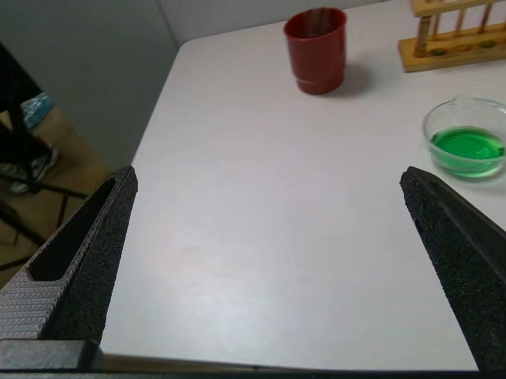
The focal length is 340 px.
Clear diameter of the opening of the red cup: 7.5 cm
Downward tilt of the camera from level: 50 deg
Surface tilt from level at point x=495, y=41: 2 deg
